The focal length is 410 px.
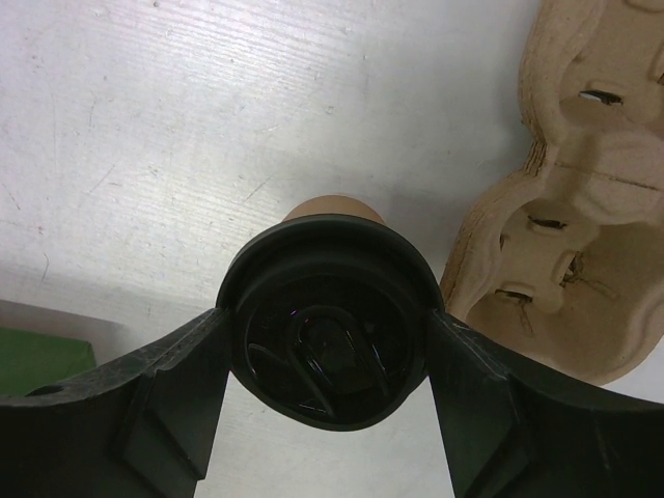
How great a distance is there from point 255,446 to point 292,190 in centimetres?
19.8

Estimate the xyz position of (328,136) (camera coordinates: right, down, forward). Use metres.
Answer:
(-0.001, -0.060, 0.220)

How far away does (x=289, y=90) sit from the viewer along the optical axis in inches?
8.35

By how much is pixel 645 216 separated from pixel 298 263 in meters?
0.152

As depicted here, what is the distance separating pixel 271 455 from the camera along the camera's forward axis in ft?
1.005

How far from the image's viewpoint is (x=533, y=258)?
221 mm

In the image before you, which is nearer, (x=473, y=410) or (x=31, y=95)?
(x=473, y=410)

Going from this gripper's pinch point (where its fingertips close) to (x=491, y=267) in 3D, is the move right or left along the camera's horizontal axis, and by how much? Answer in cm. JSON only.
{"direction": "right", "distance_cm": 7.5}

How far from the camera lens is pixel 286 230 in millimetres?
141

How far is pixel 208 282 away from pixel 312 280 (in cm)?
13.7

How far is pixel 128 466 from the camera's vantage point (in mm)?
70

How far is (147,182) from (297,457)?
0.223 metres

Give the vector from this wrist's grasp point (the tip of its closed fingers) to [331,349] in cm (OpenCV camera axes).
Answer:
(0.4, 1.8, 0.0)

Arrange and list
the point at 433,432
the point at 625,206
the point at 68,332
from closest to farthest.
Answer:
the point at 625,206 → the point at 68,332 → the point at 433,432

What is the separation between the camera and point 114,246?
0.247m

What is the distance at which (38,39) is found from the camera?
0.206m

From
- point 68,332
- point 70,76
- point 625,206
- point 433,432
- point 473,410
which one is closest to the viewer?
point 473,410

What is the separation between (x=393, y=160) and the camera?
0.735 feet

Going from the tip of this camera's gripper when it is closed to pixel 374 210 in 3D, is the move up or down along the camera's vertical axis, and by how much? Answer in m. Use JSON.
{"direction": "up", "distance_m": 0.039}

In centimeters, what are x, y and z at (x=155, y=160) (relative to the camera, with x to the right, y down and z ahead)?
(-9.8, -4.9, 22.7)

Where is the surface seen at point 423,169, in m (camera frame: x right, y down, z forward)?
(0.052, -0.043, 0.225)

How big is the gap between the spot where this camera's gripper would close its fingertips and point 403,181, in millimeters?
106

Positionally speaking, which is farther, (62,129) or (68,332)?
(68,332)

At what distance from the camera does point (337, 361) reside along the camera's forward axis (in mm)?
152

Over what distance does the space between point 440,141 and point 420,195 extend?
0.031m

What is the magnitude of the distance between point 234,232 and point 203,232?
0.019 meters
